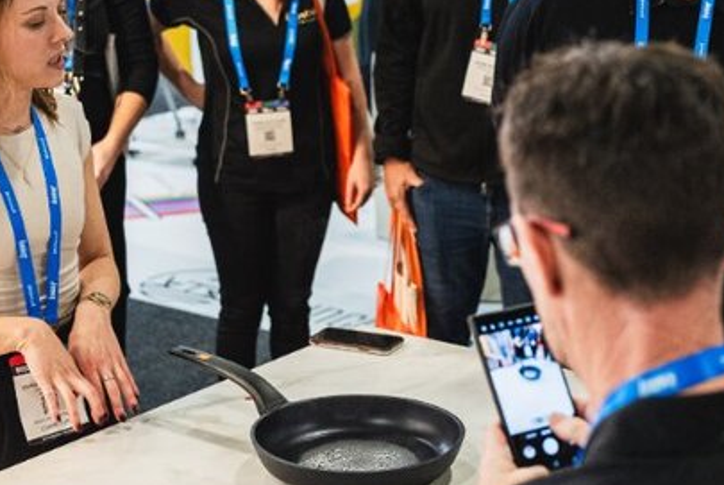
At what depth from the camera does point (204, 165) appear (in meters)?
3.67

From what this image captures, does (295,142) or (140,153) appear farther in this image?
(140,153)

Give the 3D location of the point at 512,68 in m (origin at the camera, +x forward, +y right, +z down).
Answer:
(2.72, 0.27, -0.31)

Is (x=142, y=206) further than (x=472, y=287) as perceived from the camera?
Yes

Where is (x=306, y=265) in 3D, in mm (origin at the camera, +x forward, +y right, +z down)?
(3673, -133, 56)

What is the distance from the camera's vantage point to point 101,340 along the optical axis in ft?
7.61

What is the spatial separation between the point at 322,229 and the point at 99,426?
1.39 m

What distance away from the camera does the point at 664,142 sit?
1055mm

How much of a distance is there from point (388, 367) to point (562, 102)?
1.43 meters

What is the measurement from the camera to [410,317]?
3596 mm

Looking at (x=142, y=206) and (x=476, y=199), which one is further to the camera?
(x=142, y=206)

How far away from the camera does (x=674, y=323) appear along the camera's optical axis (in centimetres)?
108

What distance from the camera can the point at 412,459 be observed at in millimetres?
2081

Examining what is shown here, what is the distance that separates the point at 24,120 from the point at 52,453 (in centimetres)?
57

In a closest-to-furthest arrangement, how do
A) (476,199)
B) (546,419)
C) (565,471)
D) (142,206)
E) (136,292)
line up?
(565,471), (546,419), (476,199), (136,292), (142,206)

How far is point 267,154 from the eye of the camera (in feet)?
11.7

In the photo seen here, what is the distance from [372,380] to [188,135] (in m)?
6.25

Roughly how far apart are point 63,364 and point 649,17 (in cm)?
112

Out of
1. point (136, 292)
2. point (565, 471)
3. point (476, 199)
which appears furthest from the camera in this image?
point (136, 292)

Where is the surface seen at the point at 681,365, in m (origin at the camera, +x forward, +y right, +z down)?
(1.07, 0.23, 0.09)

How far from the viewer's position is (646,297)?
1074 mm

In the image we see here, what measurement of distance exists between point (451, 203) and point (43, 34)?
1.41 m

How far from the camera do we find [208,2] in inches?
142
